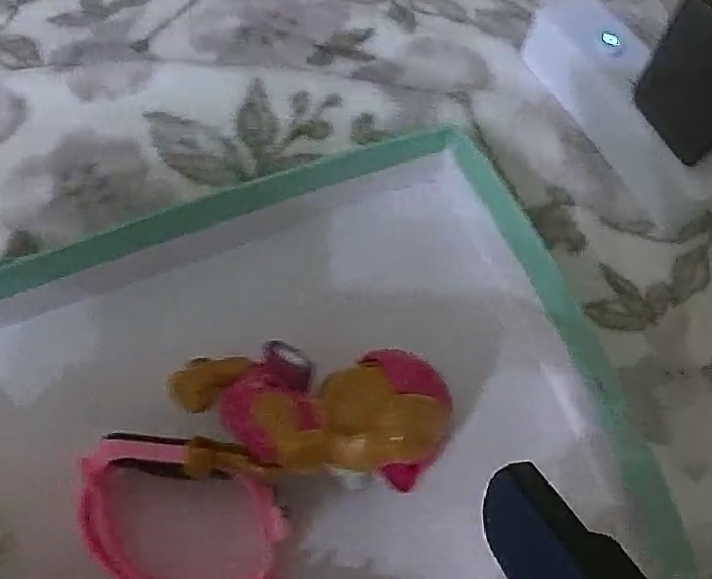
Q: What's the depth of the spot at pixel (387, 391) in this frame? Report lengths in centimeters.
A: About 16.6 cm from the camera.
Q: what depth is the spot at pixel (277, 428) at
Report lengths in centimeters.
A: I'd estimate 15.8 cm.
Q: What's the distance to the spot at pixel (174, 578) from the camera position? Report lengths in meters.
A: Close to 0.170 m.
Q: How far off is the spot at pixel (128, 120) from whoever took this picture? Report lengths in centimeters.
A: That's 24.6 cm.
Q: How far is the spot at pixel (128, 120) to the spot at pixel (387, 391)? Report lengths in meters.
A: Approximately 0.165 m.
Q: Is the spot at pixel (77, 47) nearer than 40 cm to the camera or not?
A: yes
